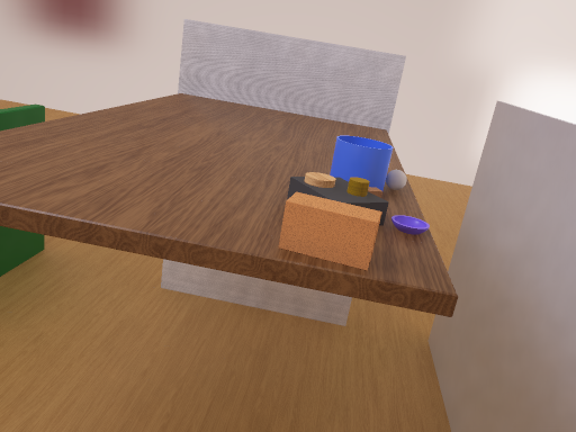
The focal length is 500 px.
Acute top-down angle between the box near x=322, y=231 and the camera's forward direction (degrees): 77 deg
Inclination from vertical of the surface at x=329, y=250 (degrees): 0 deg
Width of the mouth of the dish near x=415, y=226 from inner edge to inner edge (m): 0.049 meters
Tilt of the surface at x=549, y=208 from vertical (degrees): 0 deg
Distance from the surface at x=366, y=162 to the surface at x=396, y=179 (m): 0.095 meters
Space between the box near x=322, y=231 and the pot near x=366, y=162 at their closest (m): 0.298 meters
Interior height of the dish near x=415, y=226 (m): 0.010 meters
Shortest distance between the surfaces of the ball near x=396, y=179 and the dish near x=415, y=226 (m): 0.193 meters
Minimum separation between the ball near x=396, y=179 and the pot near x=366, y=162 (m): 0.007 meters
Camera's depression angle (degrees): 18 deg
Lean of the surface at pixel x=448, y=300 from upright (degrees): 1 deg
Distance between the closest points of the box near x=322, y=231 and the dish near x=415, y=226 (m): 0.126 meters
